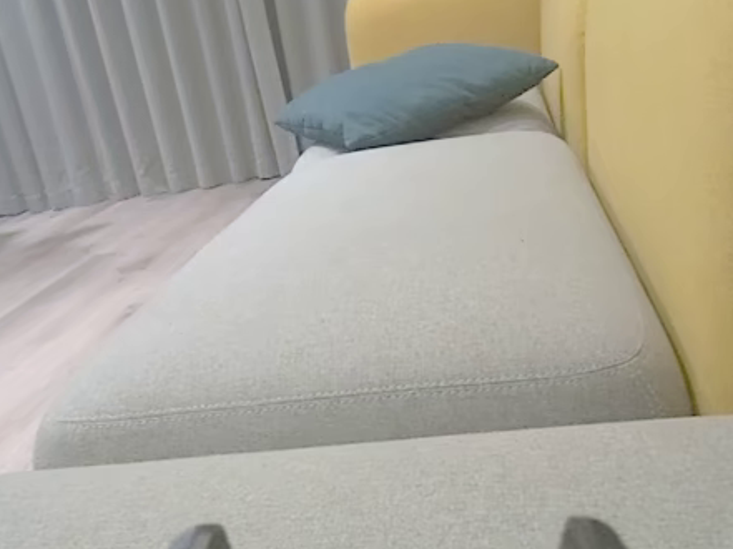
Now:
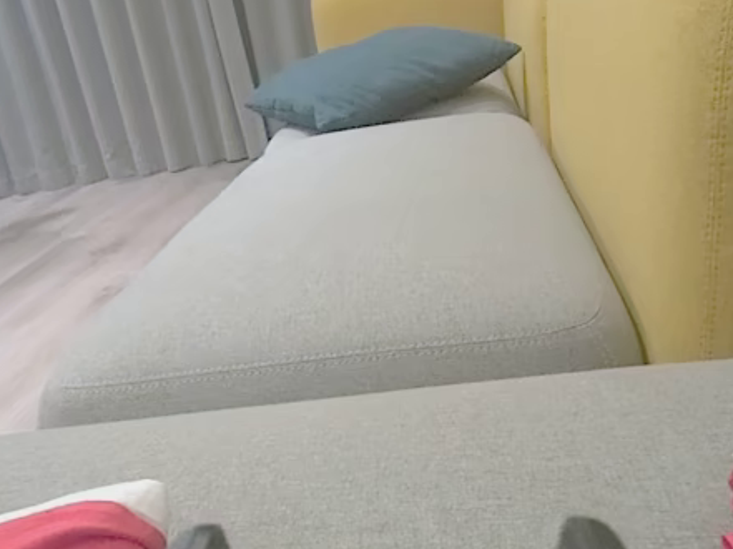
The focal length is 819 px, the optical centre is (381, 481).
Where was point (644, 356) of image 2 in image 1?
[692, 401]
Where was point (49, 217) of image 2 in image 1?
[80, 232]
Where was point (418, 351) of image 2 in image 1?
[440, 390]
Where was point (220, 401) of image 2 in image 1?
[225, 440]
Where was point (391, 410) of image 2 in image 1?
[405, 466]
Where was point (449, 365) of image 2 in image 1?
[475, 406]
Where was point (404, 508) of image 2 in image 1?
out of view
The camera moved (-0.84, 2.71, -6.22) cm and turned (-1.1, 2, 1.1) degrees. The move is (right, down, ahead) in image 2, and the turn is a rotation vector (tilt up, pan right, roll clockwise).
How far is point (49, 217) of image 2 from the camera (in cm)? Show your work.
Match in image 1: (80, 232)
Lens distortion: small
Without the rotation = (80, 232) rotated by (1.1, -2, -1.1) degrees = (40, 217)
Disparity in x = 40 - 49 = -9 px, too small to triangulate
Depth ~ 329.4 cm
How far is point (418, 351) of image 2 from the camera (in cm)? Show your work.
Match in image 1: (440, 390)
Lens distortion: small
Without the rotation = (440, 390) rotated by (1.1, -2, -1.1) degrees = (410, 373)
Disparity in y = 373 - 351 = 22 px
Pixels from centre = 373 - 481 = -108 px
Depth = (focal length * move down - pixels from centre * move ahead) / disparity = (819 * 2.71 - (-108) * (-6.22)) / 22 = (2219.49 - 671.76) / 22 = 1547.73 / 22 = 70.4 cm
